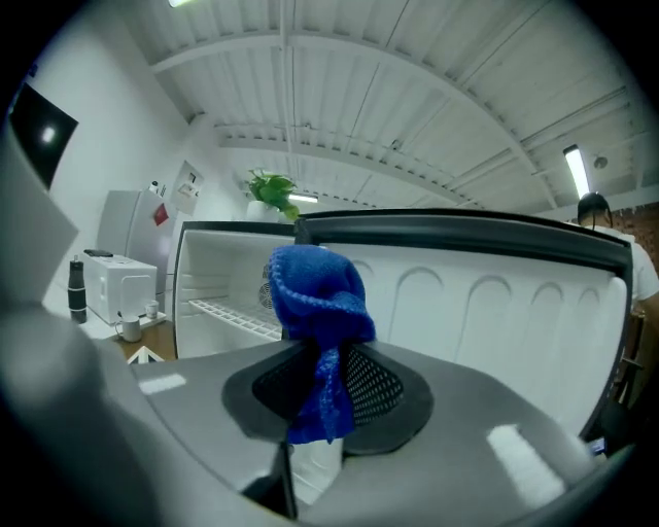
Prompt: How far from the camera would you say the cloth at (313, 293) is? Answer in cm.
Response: approximately 8.9 centimetres

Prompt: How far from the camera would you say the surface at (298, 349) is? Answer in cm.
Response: approximately 8.1 centimetres

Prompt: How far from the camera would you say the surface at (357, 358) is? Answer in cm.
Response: approximately 8.2 centimetres

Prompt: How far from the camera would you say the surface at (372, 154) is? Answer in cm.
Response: approximately 203.5 centimetres

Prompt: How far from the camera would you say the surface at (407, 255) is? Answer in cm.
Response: approximately 13.1 centimetres

